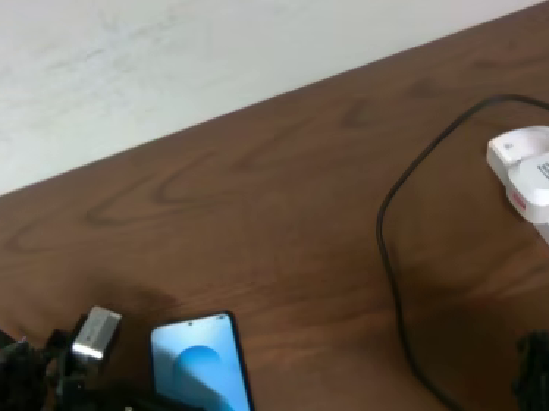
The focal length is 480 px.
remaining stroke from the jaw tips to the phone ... 9.3 inches
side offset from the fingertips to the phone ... left: 2.3 inches
